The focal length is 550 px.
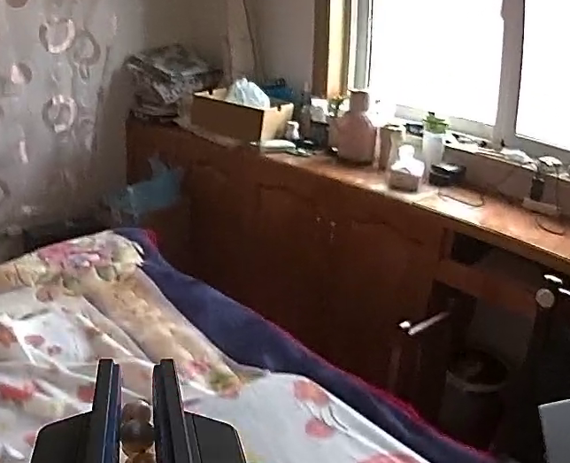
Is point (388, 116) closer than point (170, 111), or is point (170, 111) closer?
point (388, 116)

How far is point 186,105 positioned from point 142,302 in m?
1.132

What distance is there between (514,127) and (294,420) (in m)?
1.515

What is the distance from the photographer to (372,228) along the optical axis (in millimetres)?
1601

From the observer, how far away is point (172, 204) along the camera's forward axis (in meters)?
2.060

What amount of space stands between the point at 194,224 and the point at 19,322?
1.077 m

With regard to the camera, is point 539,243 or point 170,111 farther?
point 170,111

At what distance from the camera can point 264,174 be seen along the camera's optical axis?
1852mm

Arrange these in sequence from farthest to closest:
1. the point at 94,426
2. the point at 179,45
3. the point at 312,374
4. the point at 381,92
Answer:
the point at 179,45 > the point at 381,92 > the point at 312,374 > the point at 94,426

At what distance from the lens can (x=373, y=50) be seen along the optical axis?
2.117m

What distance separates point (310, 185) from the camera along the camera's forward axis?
1732 mm

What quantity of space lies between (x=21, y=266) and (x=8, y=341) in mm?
393

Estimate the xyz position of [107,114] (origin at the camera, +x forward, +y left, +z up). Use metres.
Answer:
(2.236, 0.755, 0.514)

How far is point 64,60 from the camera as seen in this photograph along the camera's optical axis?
1.998 meters

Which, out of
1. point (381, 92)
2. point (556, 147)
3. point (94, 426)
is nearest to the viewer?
point (94, 426)

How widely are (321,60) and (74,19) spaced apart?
1.012m

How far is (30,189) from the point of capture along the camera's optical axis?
6.740 feet

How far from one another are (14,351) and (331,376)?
25.75 inches

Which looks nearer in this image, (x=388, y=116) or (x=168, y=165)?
(x=388, y=116)

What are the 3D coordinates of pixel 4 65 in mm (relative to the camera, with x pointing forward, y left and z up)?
(1820, 1044, 654)

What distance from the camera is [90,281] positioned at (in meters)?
1.328

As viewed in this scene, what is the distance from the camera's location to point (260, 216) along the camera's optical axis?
1.895 metres

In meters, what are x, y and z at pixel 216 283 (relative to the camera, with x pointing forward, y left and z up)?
(2.104, 0.265, -0.203)
